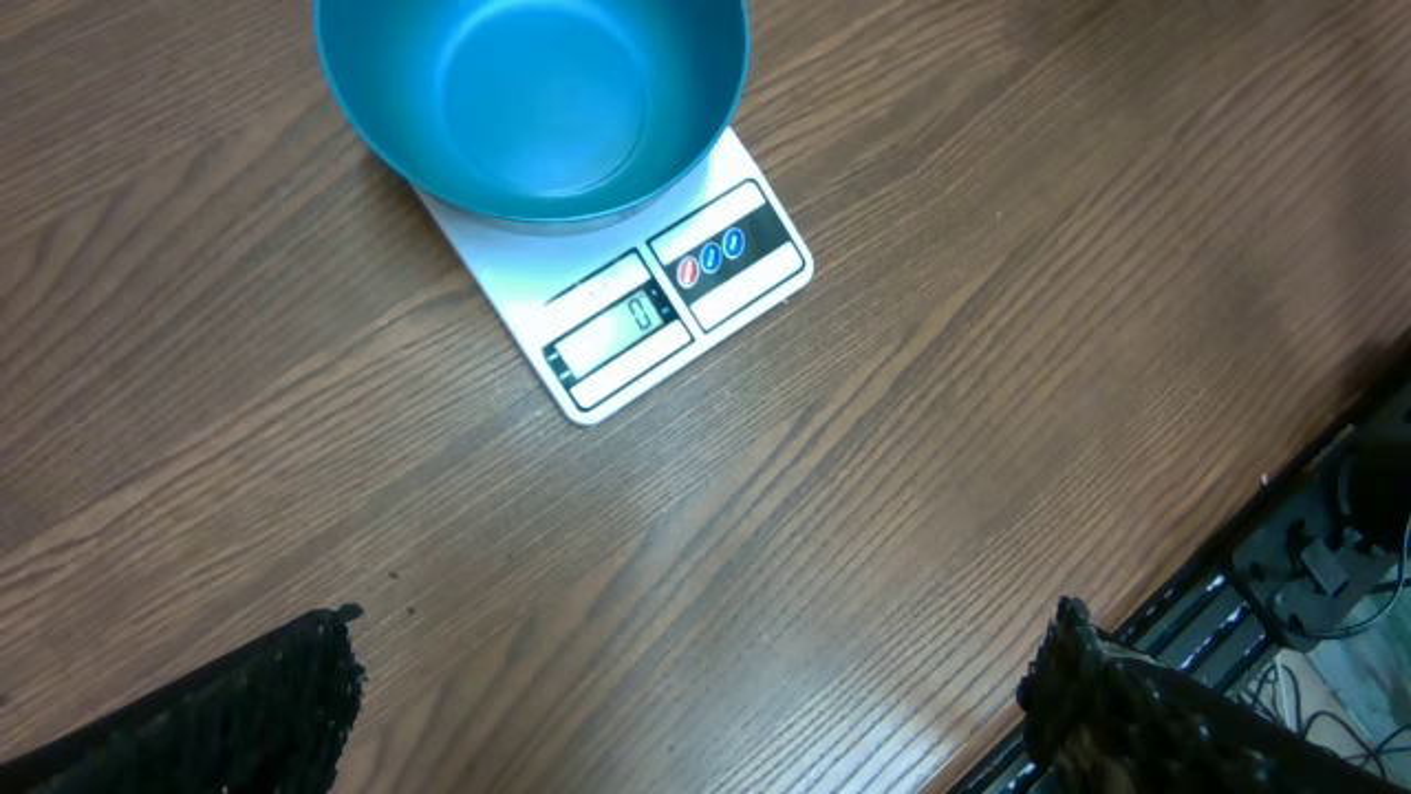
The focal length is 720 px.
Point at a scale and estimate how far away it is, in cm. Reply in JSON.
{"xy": [620, 296], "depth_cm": 35.6}
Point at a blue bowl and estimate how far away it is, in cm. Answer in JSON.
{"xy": [541, 106], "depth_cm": 34.6}
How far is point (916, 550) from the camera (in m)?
0.39
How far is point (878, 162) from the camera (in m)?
0.41
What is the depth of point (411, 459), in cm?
34.8
